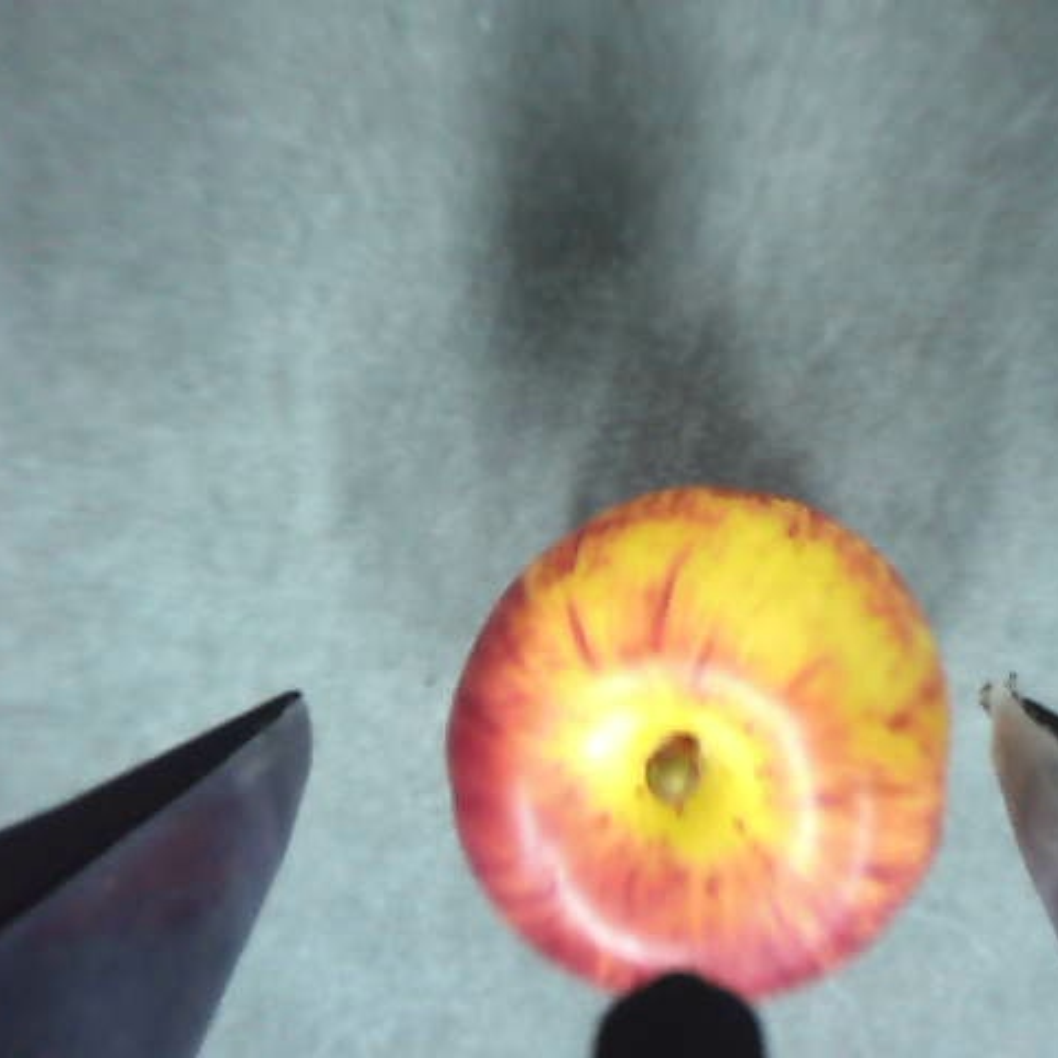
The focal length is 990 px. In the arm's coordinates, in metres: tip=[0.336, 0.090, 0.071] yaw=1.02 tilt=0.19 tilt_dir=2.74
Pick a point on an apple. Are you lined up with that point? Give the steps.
Apple: pixel (697, 743)
Going straight down, the gripper lands at: (664, 717)
Gap right in the picture ≈ 0.004 m
Gap up in the picture ≈ 0.000 m
Picture right, in the arm's axes = (cos(yaw), sin(yaw)) = (cos(1.02), sin(1.02)) = (0.523, 0.852)
Picture up, in the arm's axes = (-sin(yaw), cos(yaw)) = (-0.852, 0.523)
Move = gap right × picture right + gap up × picture up = 0.004 × (0.523, 0.852) + 0.000 × (-0.852, 0.523) = (0.002, 0.003) m
Goal = tip + move = (0.336, 0.090) + (0.002, 0.003) = (0.338, 0.093) m
Distance to move = √(0.002² + 0.003²) = 0.004 m
Lined up (within 0.02 m)? 0.004 < 0.02, so yes
